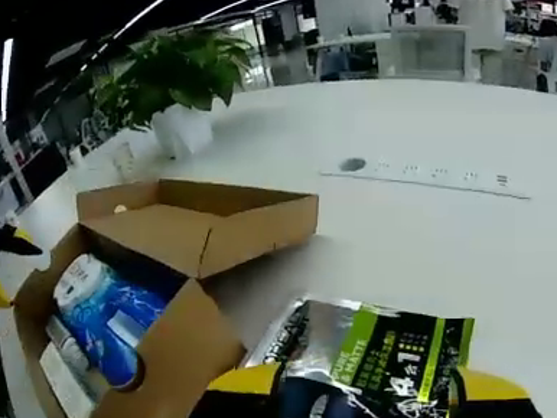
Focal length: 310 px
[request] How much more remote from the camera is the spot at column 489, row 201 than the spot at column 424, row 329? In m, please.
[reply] The additional distance from the camera to the spot at column 489, row 201, beyond the spot at column 424, row 329, is 0.091 meters.
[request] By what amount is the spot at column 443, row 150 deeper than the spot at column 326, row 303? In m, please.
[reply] The extra depth of the spot at column 443, row 150 over the spot at column 326, row 303 is 0.161 meters.
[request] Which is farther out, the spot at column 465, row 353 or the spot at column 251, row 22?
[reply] Depth comparison of the spot at column 465, row 353 and the spot at column 251, row 22: the farther is the spot at column 251, row 22.
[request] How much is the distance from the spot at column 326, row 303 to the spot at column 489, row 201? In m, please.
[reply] As the crow flies, the spot at column 326, row 303 to the spot at column 489, row 201 is 0.222 meters.
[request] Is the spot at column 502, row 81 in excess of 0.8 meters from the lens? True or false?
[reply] True.
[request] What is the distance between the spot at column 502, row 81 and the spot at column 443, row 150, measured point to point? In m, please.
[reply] The spot at column 502, row 81 and the spot at column 443, row 150 are 2.424 meters apart.
